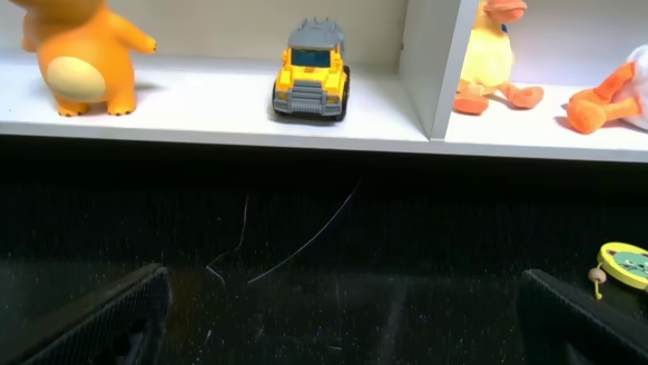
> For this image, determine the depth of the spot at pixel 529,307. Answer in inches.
3.6 in
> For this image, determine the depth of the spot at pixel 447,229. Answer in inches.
13.8 in
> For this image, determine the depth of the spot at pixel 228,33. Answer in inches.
17.3 in
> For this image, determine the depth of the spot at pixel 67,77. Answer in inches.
10.9 in
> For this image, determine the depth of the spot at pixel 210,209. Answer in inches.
14.2 in
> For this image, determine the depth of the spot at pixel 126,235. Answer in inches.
12.7 in
